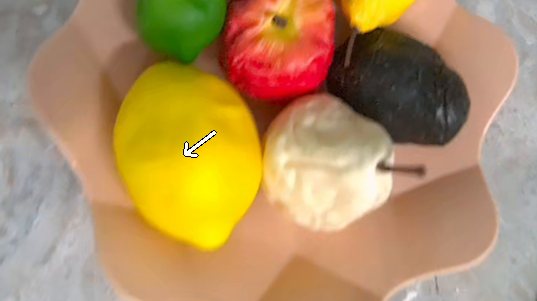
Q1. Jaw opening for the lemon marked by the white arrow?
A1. 7cm

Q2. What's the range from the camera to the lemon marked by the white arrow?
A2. 22cm

